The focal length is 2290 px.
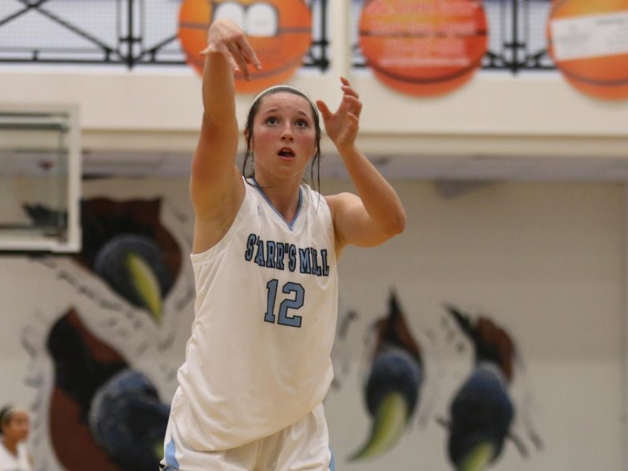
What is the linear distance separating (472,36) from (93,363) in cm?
602

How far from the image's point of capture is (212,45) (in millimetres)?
5968

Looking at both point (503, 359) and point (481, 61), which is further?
point (503, 359)

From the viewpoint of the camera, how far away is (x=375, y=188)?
652 cm

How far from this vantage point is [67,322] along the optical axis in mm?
23099

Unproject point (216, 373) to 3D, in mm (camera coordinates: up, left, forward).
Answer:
(-387, 274, 6425)

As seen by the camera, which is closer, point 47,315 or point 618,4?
point 618,4

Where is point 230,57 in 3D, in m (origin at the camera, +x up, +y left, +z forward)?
(0.46, 0.22, 5.96)

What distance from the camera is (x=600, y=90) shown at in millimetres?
19479

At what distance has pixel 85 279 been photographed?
23.2 metres

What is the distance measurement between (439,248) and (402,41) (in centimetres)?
511

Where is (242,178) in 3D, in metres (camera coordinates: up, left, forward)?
(0.17, 0.21, 6.68)

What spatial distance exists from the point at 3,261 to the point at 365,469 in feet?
13.9

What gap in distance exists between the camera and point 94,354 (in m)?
23.1

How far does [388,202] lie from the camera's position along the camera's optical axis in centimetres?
657

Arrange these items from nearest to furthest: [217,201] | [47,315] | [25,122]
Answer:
[217,201]
[25,122]
[47,315]

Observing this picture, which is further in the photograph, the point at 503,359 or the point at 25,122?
the point at 503,359

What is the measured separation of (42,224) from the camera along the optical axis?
54.2 feet

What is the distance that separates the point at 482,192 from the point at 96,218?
4.06m

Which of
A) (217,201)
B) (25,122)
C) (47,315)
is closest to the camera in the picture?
(217,201)

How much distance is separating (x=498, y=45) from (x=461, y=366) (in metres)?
4.13

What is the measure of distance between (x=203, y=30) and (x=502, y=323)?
6.46 m

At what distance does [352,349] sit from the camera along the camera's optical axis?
23.5 meters
